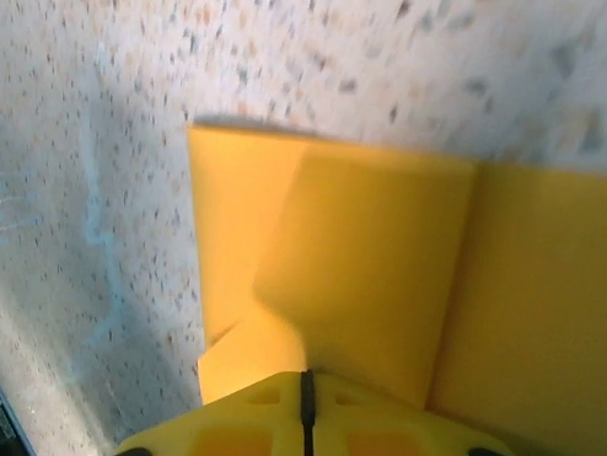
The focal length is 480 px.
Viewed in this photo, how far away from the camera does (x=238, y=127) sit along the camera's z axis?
9.5 centimetres

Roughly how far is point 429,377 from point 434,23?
52 mm

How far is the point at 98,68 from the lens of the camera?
0.133m

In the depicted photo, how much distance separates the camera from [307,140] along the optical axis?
8.1 cm

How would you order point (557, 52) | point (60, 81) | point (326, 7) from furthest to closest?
point (60, 81)
point (326, 7)
point (557, 52)

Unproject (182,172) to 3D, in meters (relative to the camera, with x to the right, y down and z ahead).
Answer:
(-0.029, -0.013, 0.114)

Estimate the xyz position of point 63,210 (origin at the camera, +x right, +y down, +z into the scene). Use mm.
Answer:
(-91, -7, 181)

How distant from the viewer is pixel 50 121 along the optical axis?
0.169 meters

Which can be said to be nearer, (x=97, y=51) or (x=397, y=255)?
(x=397, y=255)

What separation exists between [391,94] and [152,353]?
0.381ft

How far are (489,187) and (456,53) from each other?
0.058ft

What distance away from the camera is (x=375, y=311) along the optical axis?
0.079 m

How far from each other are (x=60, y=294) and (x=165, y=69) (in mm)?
139

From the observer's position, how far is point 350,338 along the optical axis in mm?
84

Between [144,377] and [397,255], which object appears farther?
[144,377]

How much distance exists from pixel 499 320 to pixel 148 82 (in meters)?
0.095

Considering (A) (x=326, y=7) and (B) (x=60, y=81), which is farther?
(B) (x=60, y=81)

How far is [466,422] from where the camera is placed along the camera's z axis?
7.2 cm

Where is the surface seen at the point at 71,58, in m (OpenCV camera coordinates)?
(-0.071, -0.052, 0.144)

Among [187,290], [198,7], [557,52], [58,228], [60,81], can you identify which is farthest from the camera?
[58,228]

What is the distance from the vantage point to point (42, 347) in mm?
252

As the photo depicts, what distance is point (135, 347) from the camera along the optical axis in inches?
6.25

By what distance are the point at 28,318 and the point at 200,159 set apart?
0.212 m
